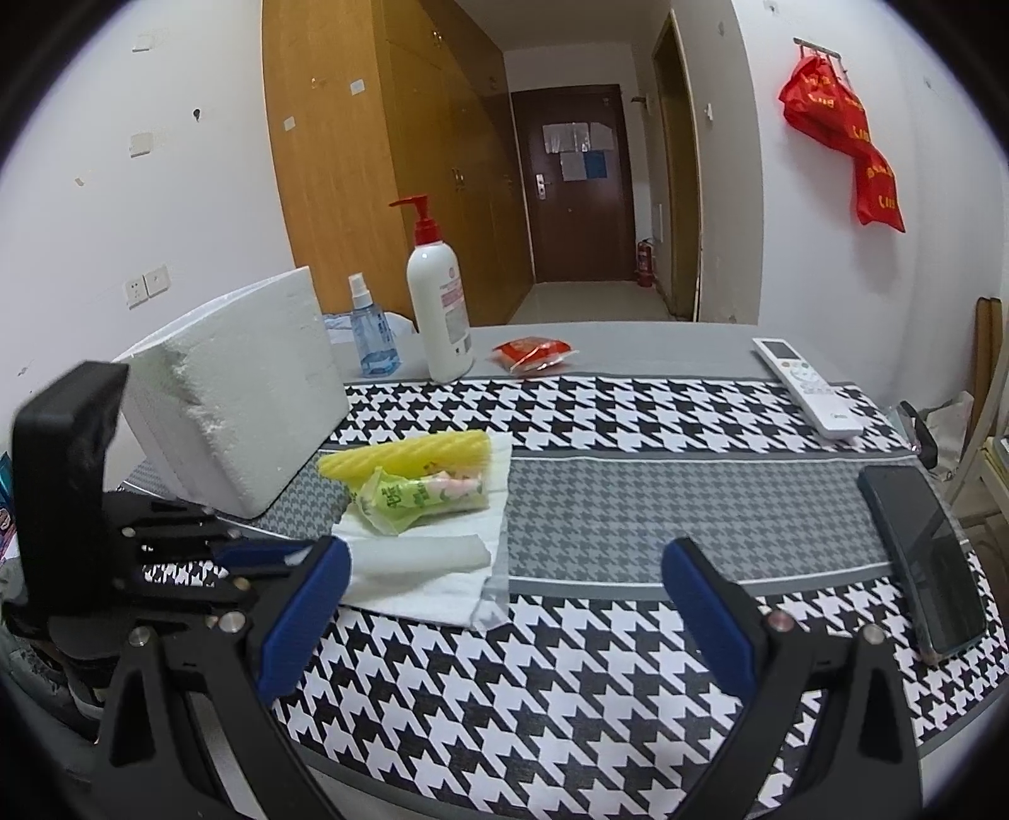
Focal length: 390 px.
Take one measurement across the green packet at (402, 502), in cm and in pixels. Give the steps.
Physical size ≈ 8.1 cm
Edges: (354, 499), (481, 509)
Size in the image = √((481 − 354)² + (509 − 499)²) = 127 px
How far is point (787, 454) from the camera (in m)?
0.242
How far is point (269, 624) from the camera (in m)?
0.065
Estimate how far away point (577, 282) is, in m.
3.581
